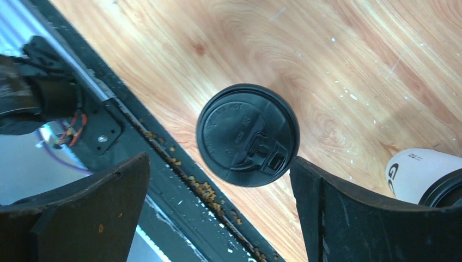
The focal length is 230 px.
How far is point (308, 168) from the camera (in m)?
0.11
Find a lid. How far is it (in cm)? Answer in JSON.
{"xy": [247, 131], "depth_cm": 18.9}
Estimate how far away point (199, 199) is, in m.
0.35
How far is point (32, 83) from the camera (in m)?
0.29
